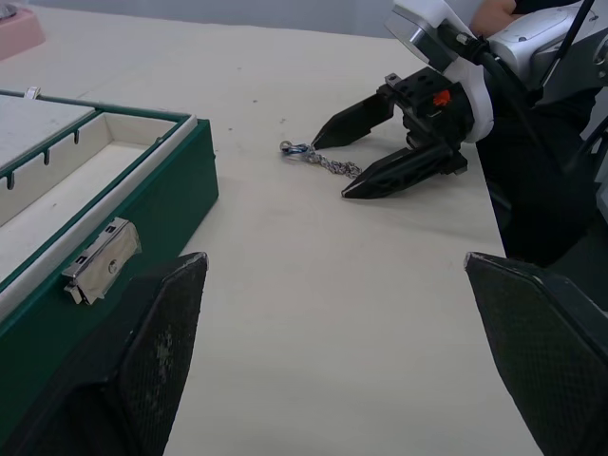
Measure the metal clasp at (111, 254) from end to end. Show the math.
Actual size ≈ 3.5 cm
Edges: (72, 296), (135, 230)
Size in pixels = √((135 − 72)² + (296 − 230)²) = 91 px
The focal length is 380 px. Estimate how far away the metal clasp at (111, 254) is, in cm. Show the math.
Depth = focal length × actual size ÷ size in pixels = 380 × 3.5 ÷ 91 = 14.6 cm
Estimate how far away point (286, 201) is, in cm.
25.4
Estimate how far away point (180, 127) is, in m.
0.202
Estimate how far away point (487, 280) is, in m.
0.091
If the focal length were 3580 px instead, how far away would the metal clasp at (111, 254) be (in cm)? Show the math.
Depth = focal length × actual size ÷ size in pixels = 3580 × 3.5 ÷ 91 = 137.7 cm
